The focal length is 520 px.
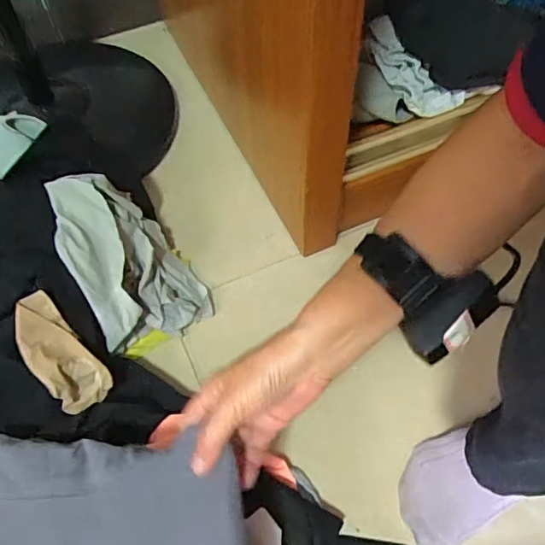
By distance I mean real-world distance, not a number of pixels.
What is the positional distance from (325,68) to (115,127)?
0.404 m

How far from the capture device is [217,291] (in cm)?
66.0

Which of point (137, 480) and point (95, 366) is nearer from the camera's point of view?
point (137, 480)

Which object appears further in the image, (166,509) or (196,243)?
(196,243)

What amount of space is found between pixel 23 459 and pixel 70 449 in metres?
0.038

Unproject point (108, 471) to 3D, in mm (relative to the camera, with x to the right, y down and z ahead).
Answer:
(-129, 156, 411)

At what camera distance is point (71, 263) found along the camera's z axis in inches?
21.73

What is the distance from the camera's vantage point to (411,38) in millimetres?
754

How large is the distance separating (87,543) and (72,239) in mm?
300

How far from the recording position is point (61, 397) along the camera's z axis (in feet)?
1.694

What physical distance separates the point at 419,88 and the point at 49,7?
0.560 meters

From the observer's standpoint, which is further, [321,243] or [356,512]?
[321,243]

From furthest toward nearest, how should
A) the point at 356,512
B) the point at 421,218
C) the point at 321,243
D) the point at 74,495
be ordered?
the point at 321,243 → the point at 356,512 → the point at 74,495 → the point at 421,218

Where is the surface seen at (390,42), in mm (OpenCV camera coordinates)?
(154, -300, 682)

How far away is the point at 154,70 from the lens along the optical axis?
0.822 m

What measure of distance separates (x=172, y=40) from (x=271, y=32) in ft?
1.327

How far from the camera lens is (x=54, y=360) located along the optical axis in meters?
0.511

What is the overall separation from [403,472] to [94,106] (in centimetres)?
64.2

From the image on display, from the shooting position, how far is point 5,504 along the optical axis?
415 millimetres

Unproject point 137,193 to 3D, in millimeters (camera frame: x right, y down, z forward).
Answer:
(-173, -101, 671)

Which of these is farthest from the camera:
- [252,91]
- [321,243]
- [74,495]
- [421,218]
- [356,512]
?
[321,243]

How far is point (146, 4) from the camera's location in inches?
32.65

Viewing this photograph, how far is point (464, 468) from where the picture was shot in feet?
1.702
